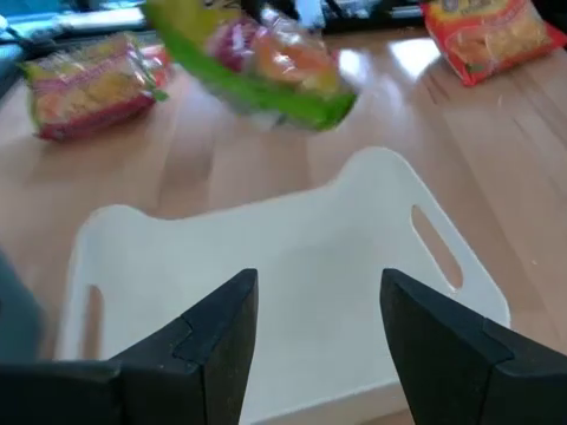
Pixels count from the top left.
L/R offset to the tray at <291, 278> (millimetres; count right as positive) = -4
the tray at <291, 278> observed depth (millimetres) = 279
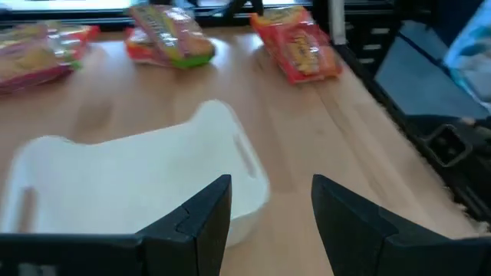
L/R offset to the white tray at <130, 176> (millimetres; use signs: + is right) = -152
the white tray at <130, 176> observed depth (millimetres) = 299
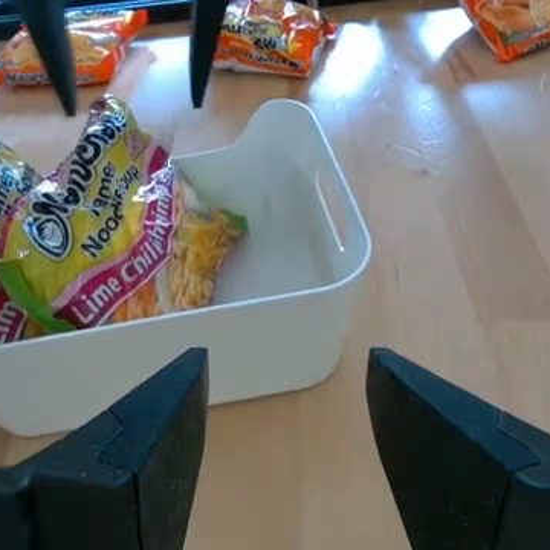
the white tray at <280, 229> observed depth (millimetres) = 319
